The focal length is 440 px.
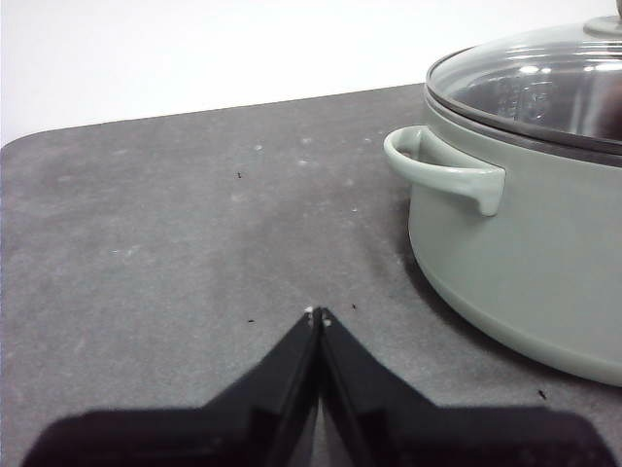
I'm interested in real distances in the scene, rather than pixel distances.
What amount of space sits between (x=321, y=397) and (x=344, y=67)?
699 mm

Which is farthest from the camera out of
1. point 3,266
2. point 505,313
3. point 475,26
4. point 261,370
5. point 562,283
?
point 475,26

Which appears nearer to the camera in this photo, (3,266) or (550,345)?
(550,345)

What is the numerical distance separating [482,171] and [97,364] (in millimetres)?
258

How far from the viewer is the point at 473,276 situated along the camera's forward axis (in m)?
0.24

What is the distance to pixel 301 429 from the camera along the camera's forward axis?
0.325 ft

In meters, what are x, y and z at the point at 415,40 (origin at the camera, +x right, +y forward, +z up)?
(0.161, 0.735, 0.321)

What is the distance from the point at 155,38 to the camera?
2.178 feet

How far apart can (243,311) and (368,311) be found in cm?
8.9

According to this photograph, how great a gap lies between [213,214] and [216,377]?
20.3 cm

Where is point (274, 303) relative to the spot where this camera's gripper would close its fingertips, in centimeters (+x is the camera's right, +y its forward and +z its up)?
(-3.2, 18.9, -2.3)

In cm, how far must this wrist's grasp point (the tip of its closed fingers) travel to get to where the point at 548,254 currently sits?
12.7

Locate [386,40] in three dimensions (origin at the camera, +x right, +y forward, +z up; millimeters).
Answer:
(111, 727, 317)

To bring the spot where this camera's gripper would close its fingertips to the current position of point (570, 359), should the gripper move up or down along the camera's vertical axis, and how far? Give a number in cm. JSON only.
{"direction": "down", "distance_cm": 3.6}

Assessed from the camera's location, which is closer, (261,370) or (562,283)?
(261,370)

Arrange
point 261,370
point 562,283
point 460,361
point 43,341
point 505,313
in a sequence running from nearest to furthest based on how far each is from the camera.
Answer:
1. point 261,370
2. point 562,283
3. point 505,313
4. point 460,361
5. point 43,341

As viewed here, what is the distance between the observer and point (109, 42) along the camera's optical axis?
655 mm

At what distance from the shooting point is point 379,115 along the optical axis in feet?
2.12

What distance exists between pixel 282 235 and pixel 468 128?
21.5cm

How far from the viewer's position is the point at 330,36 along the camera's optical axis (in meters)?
0.71

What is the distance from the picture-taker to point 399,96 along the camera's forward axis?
71.7 centimetres

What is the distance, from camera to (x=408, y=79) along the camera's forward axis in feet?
2.52

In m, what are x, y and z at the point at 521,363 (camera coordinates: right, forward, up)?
(0.119, 0.261, -0.076)

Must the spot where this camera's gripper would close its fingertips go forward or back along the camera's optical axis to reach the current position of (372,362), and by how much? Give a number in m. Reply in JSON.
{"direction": "back", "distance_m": 0.036}

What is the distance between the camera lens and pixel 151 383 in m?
0.27

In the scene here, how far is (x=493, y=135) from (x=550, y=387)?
145 millimetres

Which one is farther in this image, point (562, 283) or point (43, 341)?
point (43, 341)
